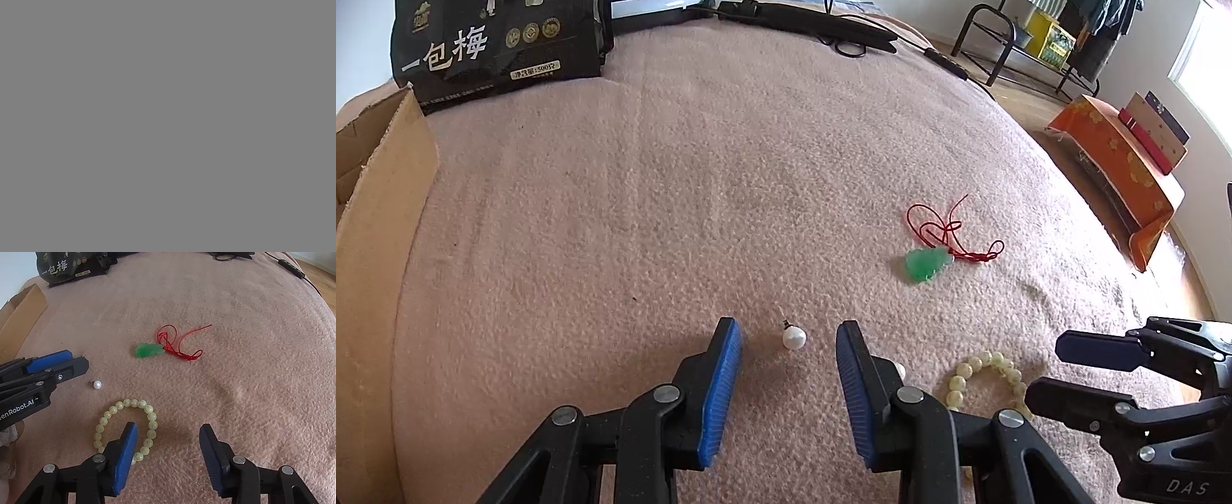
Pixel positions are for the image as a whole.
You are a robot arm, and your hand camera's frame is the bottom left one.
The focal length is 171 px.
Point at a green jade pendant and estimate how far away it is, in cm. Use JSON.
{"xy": [149, 350], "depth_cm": 17.5}
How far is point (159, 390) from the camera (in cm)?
15.6
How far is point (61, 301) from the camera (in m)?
0.287
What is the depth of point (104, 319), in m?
0.219
